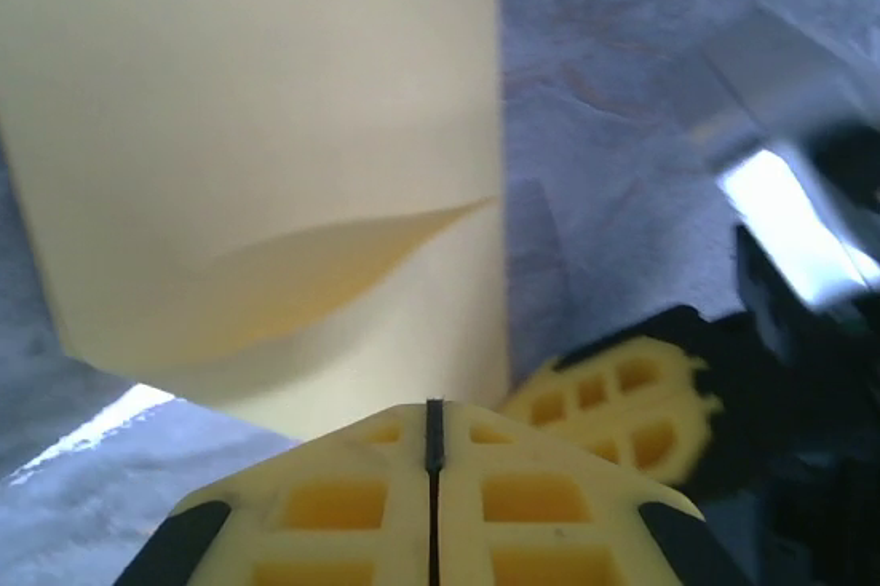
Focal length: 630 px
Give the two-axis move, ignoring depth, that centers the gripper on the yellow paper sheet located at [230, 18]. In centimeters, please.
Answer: 3.3 centimeters left / 5.5 centimeters up
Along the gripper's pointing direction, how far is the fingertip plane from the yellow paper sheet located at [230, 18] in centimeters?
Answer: 3.6 centimeters
